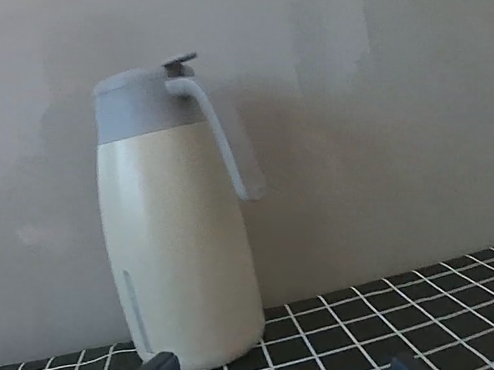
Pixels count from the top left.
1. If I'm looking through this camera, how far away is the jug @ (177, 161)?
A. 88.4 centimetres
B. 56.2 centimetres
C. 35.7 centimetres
C. 35.7 centimetres
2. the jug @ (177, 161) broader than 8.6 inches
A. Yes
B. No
B. No
